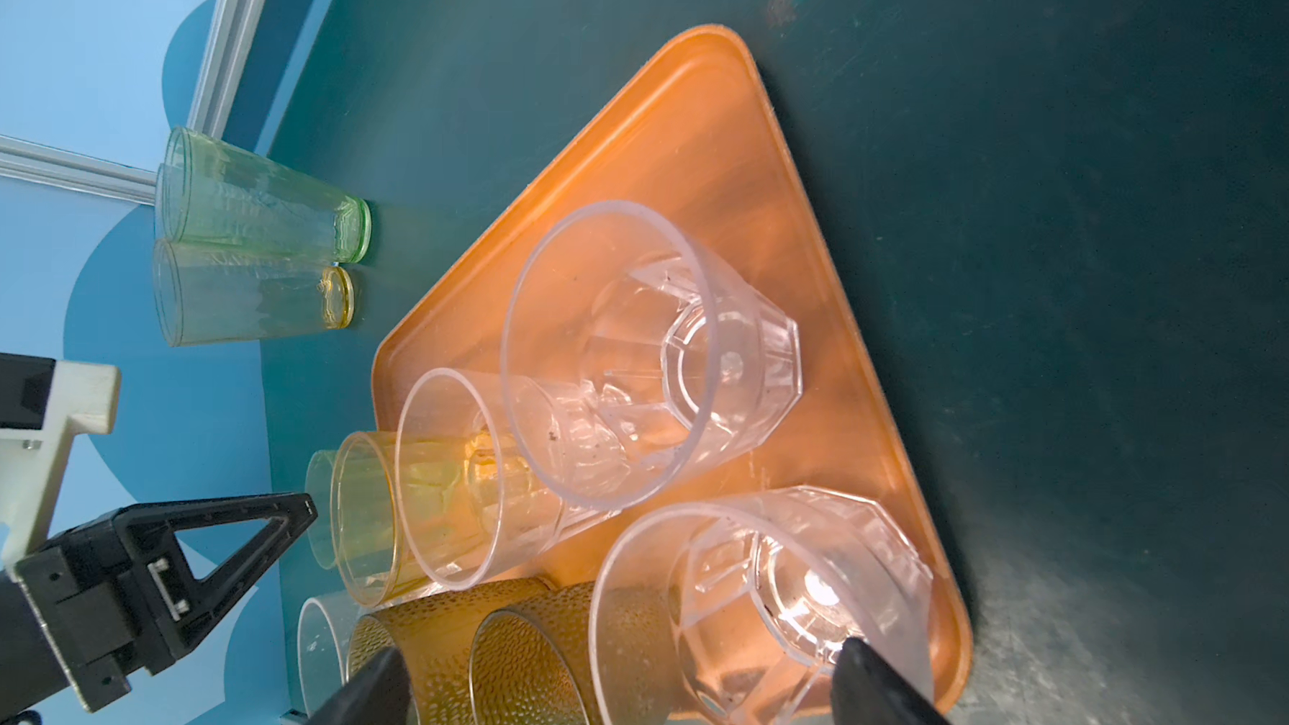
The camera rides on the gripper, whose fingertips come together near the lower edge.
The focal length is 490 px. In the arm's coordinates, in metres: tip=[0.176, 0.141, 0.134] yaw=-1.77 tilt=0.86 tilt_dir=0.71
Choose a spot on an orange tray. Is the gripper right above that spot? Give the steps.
Orange tray: pixel (684, 147)
Spot straight below the gripper: (824, 535)
Error right in the image ~ -0.061 m
Error up in the image ~ 0.161 m
Image right, in the arm's axes = (cos(yaw), sin(yaw)) = (cos(-1.77), sin(-1.77)) = (-0.198, -0.980)
Image up, in the arm's axes = (-sin(yaw), cos(yaw)) = (0.980, -0.198)
Move = error right * image right + error up * image up = -0.061 * (-0.198, -0.980) + 0.161 * (0.980, -0.198) = (0.170, 0.028) m
Target = tip + move = (0.176, 0.141) + (0.170, 0.028) = (0.346, 0.169) m
Length of the move = sqrt(0.170**2 + 0.028**2) = 0.172 m
Lined up (within 0.02 m)? 0.172 >= 0.02, so no
